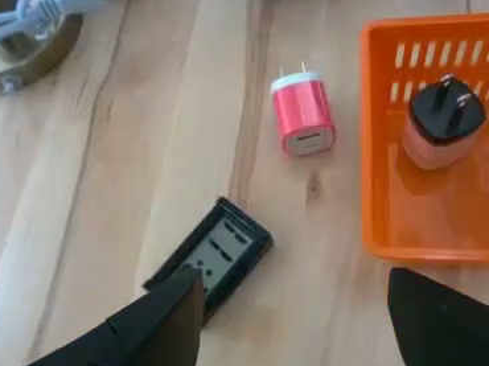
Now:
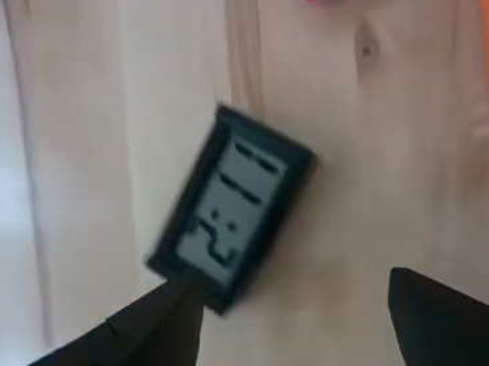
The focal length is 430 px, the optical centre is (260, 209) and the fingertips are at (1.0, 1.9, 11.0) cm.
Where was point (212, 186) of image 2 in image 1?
[202, 245]
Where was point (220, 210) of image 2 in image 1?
[203, 261]
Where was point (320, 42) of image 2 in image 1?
[288, 178]
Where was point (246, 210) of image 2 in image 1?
[221, 264]
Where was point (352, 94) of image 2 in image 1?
[301, 211]
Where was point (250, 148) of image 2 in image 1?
[233, 226]
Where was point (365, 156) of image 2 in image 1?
[302, 248]
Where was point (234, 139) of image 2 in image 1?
[224, 219]
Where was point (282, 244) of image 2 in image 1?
[240, 291]
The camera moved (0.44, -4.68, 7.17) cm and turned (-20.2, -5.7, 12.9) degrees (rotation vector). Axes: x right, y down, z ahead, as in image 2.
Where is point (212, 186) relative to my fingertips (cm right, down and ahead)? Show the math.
Match in image 1: (202, 245)
Lens distortion: small
Corrected for the turn = (202, 245) rotated by (20.2, 5.7, -12.9) degrees = (236, 100)
Disparity in y = 100 − 186 = -86 px
Pixels from centre = 100 − 209 = -109 px
Depth = (focal length × move down − pixels from centre × move ahead) ÷ disparity = (430 × (-4.68) − (-109) × 7.17) ÷ (-86) = (-2012.4 − (-781.53)) ÷ (-86) = -1230.87 ÷ (-86) = 14.3 cm
Right of the camera = (x − centre x) × depth ÷ focal length = (212 − 260) × 14.3 ÷ 430 = -1.6 cm
Down from the camera = (y − centre y) × depth ÷ focal length = (186 − 209) × 14.3 ÷ 430 = -0.8 cm
From the fingertips = (right, down, depth) − fingertips = (-1.6, -0.8, 14.3) − (1.0, 1.9, 11.0) = (-2.6, -2.7, 3.3) cm
Between the fingers? no
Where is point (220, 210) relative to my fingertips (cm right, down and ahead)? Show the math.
Match in image 1: (203, 261)
Lens distortion: small
Corrected for the turn = (203, 261) rotated by (20.2, 5.7, -12.9) degrees = (241, 116)
Disparity in y = 116 − 210 = -94 px
Pixels from centre = 116 − 209 = -93 px
Depth = (focal length × move down − pixels from centre × move ahead) ÷ disparity = (430 × (-4.68) − (-93) × 7.17) ÷ (-94) = (-2012.4 − (-666.81)) ÷ (-94) = -1345.59 ÷ (-94) = 14.3 cm
Right of the camera = (x − centre x) × depth ÷ focal length = (220 − 260) × 14.3 ÷ 430 = -1.3 cm
Down from the camera = (y − centre y) × depth ÷ focal length = (210 − 209) × 14.3 ÷ 430 = 0.0 cm
From the fingertips = (right, down, depth) − fingertips = (-1.3, 0.0, 14.3) − (1.0, 1.9, 11.0) = (-2.3, -1.9, 3.3) cm
Between the fingers? no
